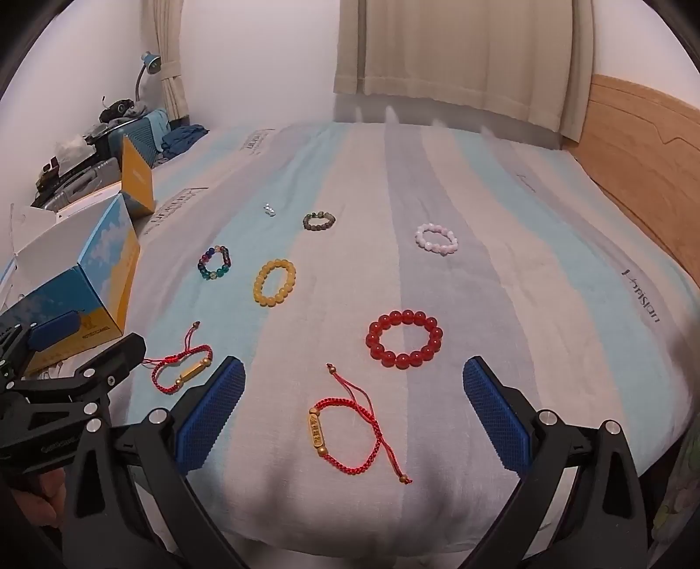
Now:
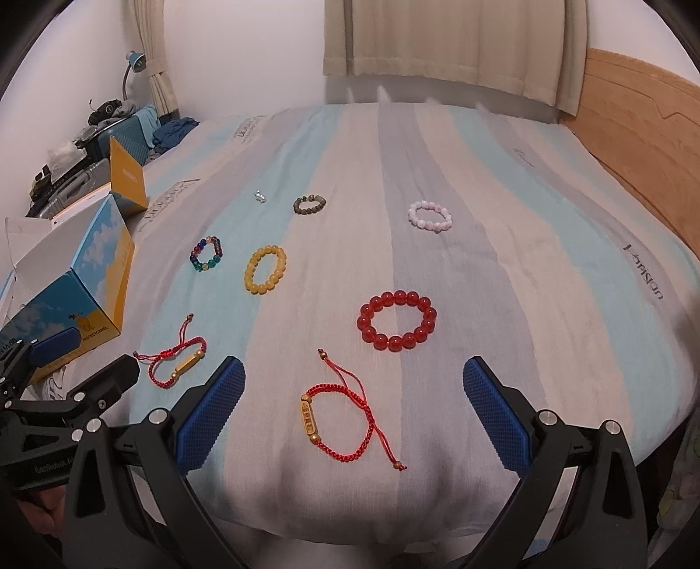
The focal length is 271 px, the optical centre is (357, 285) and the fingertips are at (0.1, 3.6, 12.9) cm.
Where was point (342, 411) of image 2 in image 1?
[350, 424]
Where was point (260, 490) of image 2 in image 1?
[262, 499]
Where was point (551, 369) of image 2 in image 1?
[549, 384]
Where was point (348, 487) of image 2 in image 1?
[353, 499]
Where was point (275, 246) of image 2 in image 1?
[285, 260]
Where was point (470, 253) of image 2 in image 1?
[472, 273]
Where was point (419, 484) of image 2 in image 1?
[421, 497]
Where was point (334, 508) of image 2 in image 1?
[338, 519]
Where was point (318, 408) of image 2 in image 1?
[326, 421]
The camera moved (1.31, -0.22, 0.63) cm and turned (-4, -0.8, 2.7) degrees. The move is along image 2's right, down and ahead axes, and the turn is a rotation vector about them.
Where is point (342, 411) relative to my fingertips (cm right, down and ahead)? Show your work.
In image 1: (350, 424)
Lens distortion: small
With the camera's turn undone = (350, 424) rotated by (4, 0.8, -2.7) degrees = (360, 401)
Shift in x = 360 - 342 = 18 px
Pixels from centre = 360 - 357 = 3 px
Depth = (focal length * move right - pixels from centre * move ahead) / shift = (271 * 1.31 - 3 * 0.63) / 18 = (355.01 - 1.89) / 18 = 353.12 / 18 = 19.6 cm
Right of the camera ~ -1.2 cm
Down from the camera ~ 9.9 cm
Offset = (right, down, depth) - fingertips = (-1.2, 9.9, 19.6) - (0.1, 3.6, 12.9) = (-1.3, 6.3, 6.7) cm
Would closing now pinch that exact spot? no
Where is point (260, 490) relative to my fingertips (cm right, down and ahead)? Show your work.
In image 1: (262, 499)
Lens distortion: too large to triangulate
Depth ~ 15.3 cm
Right of the camera ~ -7.4 cm
Down from the camera ~ 15.8 cm
Offset = (right, down, depth) - fingertips = (-7.4, 15.8, 15.3) - (0.1, 3.6, 12.9) = (-7.5, 12.2, 2.4) cm
Would closing now pinch that exact spot? no
